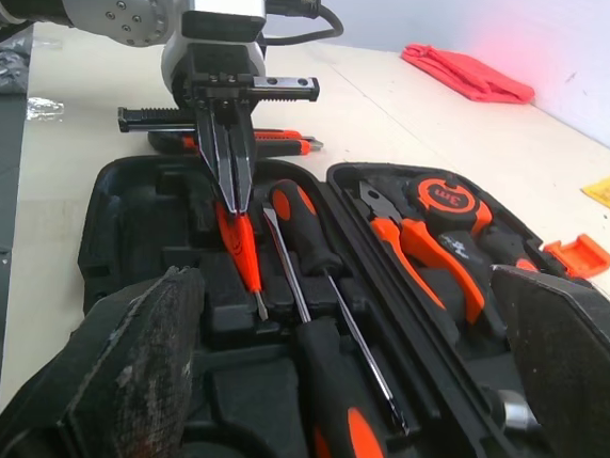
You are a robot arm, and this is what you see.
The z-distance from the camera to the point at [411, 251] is 0.283 m.
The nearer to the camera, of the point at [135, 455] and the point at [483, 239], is the point at [135, 455].
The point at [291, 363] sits 0.182 m from the camera.
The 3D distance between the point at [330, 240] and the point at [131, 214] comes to 0.122 m.
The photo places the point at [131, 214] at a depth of 0.259 m.
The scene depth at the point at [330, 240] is 0.258 m.
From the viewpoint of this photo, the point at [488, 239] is 0.287 m away.
